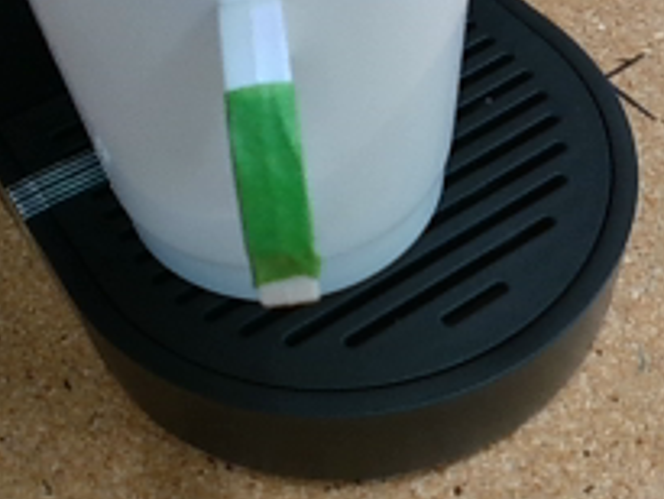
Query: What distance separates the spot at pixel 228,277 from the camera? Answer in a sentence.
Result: The spot at pixel 228,277 lies at roughly 17.6 centimetres from the camera.
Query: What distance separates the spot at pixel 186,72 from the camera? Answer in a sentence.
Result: The spot at pixel 186,72 lies at roughly 13.1 centimetres from the camera.
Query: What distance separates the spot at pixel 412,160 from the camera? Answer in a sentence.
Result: The spot at pixel 412,160 lies at roughly 16.4 centimetres from the camera.
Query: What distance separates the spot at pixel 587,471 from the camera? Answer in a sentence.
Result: The spot at pixel 587,471 lies at roughly 19.0 centimetres from the camera.
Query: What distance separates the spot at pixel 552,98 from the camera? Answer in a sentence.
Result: The spot at pixel 552,98 lies at roughly 20.5 centimetres from the camera.
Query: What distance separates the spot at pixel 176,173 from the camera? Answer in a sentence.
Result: The spot at pixel 176,173 lies at roughly 15.3 centimetres from the camera.
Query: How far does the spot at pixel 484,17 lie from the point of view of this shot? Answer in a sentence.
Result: From the viewpoint of this photo, the spot at pixel 484,17 is 22.0 centimetres away.
